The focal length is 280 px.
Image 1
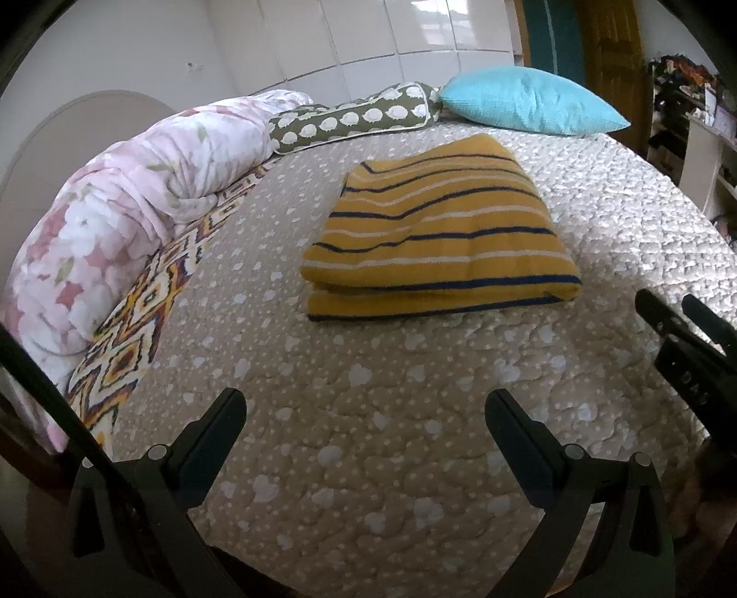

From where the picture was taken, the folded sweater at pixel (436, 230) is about 203 mm away.
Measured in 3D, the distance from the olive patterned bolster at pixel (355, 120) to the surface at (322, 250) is 480 mm.
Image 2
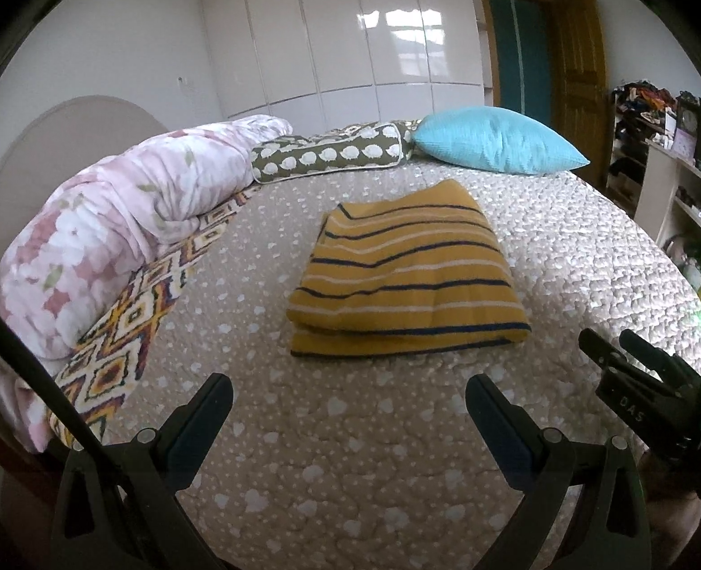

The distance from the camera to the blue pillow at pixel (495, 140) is 484 mm.
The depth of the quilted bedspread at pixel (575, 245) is 309 mm.
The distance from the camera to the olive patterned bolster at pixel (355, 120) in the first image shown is 522 mm.
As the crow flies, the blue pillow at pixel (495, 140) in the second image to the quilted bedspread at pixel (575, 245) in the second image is 311 mm.
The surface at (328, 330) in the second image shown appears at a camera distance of 241 mm.
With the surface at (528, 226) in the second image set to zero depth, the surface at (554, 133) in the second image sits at 80 mm.
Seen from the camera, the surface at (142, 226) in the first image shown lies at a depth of 398 mm.
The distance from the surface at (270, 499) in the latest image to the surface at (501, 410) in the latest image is 163 mm.
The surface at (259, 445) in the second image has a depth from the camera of 176 mm.
